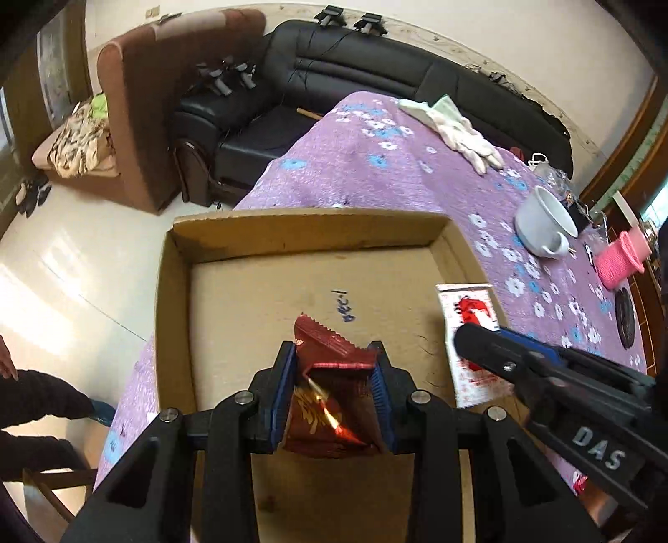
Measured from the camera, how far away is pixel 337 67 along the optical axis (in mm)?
923

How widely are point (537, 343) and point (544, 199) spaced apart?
0.883 feet

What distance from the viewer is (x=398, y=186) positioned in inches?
9.82

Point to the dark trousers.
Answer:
(38, 401)

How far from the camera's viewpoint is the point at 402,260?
20.1cm

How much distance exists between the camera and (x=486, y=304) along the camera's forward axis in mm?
132

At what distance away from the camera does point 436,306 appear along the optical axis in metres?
0.185

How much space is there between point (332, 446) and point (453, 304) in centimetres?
9.9

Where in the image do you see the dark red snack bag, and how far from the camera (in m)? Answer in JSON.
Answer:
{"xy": [332, 397], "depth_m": 0.098}

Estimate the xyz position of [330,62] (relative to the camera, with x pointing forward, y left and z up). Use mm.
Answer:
(909, 10, 1061)

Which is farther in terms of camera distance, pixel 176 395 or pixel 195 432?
pixel 176 395

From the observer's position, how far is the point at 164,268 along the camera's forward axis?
113 mm

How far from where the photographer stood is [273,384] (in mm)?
86

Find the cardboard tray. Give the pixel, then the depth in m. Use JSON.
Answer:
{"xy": [301, 234], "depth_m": 0.165}

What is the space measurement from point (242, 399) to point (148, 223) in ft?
4.427

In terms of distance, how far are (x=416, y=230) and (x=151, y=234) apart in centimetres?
126.1

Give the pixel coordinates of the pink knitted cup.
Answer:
(620,259)

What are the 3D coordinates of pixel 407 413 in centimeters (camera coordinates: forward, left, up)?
(7.3, -2.4, -4.3)

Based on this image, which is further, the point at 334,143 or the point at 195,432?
the point at 334,143

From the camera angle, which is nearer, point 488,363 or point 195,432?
point 195,432

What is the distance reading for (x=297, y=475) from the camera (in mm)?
108
